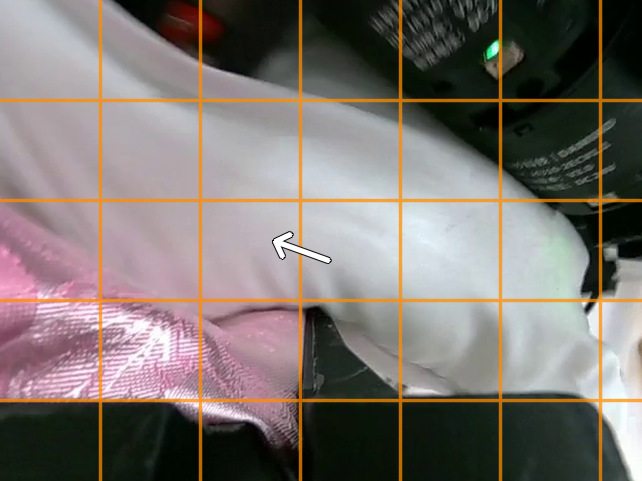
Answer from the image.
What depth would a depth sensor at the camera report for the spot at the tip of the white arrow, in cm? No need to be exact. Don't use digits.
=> Twelve centimetres.
